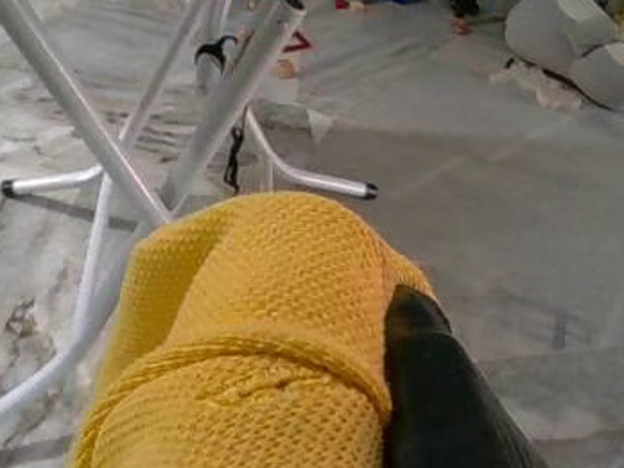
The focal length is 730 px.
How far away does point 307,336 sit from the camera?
0.209 feet

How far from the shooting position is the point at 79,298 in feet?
3.470

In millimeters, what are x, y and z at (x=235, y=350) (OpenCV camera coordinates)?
(-7, 10, 63)

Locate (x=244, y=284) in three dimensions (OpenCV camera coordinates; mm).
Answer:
(-7, 5, 73)

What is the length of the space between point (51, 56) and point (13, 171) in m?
0.772

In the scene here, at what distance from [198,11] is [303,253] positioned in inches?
34.66

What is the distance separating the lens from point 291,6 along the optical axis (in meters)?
0.596

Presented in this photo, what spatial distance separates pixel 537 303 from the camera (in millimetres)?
1185

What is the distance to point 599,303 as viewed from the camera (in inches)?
47.34

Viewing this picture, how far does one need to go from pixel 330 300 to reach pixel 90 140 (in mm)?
597

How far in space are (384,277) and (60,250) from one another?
1.150 meters

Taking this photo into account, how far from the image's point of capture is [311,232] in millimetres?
81

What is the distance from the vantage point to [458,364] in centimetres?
6.9

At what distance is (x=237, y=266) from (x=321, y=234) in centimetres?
1.1

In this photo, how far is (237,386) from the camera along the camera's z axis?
0.197ft

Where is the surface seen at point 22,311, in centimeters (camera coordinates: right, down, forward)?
(-43.0, 11.5, 105.9)

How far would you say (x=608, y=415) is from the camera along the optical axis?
1.040 metres
